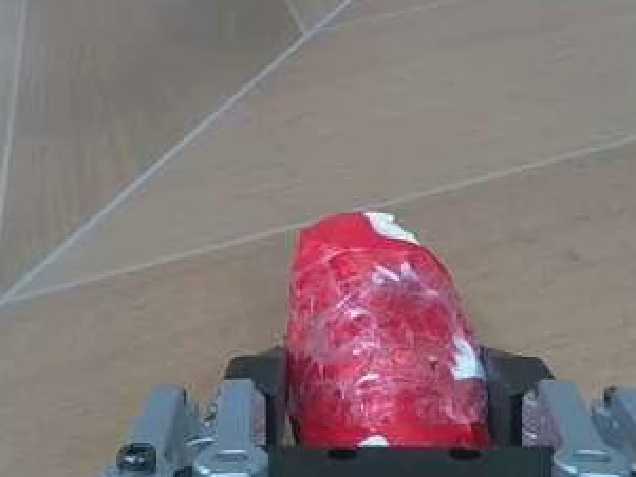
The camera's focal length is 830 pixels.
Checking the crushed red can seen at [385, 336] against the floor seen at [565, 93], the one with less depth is the crushed red can.
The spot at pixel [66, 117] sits 36.4 centimeters from the camera.
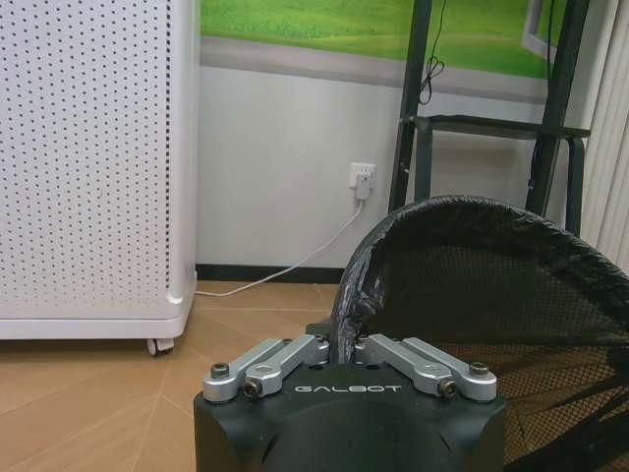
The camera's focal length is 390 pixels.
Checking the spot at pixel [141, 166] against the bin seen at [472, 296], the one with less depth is the bin seen at [472, 296].
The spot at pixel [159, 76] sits 68.5 centimeters from the camera.
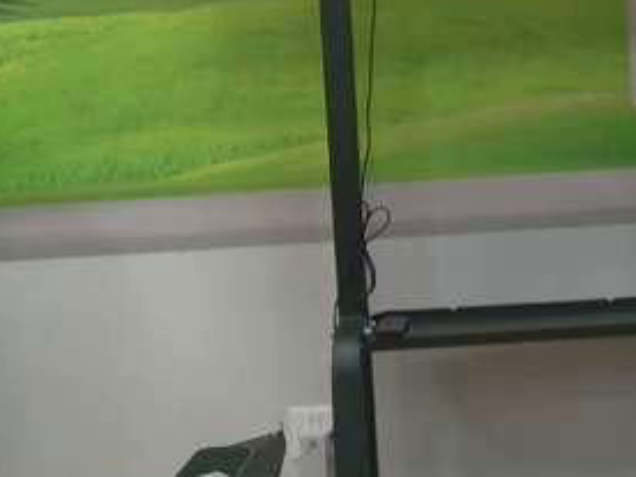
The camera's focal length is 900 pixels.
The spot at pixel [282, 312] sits 142.1 centimeters from the camera.
